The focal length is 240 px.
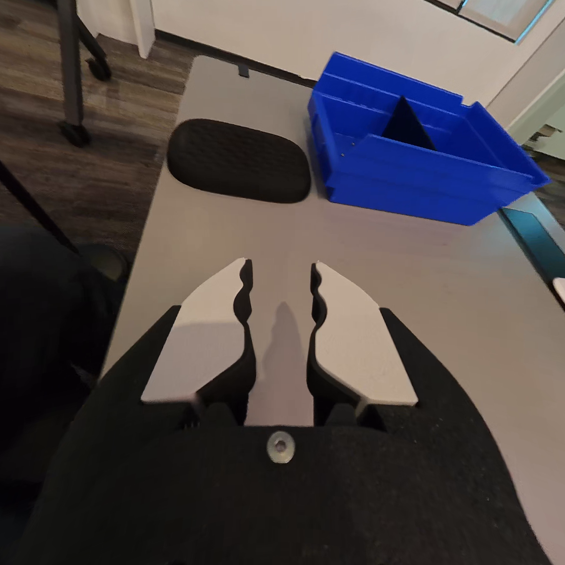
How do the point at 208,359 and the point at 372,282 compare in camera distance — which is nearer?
the point at 208,359

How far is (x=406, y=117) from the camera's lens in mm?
380

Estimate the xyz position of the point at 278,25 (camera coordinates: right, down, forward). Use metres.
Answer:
(-0.033, -2.122, 1.959)

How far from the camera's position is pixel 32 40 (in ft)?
5.016

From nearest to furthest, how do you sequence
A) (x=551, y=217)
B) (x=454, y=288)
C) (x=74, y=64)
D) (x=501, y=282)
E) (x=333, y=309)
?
(x=333, y=309), (x=454, y=288), (x=501, y=282), (x=551, y=217), (x=74, y=64)

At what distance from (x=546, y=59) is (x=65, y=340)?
3829mm

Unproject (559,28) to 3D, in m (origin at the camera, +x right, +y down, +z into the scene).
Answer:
(2.417, -2.221, 2.070)

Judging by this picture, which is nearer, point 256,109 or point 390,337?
point 390,337

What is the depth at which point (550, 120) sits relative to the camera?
2.572 metres

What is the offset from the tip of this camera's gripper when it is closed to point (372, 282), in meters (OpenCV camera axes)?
(0.109, 0.010, 0.142)

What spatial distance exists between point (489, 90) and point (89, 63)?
3556 mm

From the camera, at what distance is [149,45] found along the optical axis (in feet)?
5.973

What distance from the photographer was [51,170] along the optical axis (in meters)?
1.093

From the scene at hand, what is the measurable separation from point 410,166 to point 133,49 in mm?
2576

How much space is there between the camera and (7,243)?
20.4 cm

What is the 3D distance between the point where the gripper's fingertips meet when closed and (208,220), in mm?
159

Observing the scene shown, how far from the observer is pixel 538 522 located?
199mm

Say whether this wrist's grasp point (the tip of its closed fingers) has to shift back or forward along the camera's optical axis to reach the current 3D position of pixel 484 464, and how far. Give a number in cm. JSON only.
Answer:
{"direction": "back", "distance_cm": 9.3}

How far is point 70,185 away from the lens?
42.54 inches

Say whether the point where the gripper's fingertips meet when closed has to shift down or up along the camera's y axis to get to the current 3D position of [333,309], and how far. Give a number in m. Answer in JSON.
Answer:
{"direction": "down", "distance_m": 0.021}

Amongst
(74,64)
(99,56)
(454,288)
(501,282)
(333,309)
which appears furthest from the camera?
(99,56)

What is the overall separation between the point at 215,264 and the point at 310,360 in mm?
191

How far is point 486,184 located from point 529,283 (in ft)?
0.591

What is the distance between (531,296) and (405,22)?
2839 millimetres

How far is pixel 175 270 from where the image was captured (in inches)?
8.91

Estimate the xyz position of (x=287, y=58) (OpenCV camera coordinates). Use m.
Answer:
(0.041, -2.023, 2.137)

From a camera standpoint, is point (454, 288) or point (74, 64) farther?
point (74, 64)
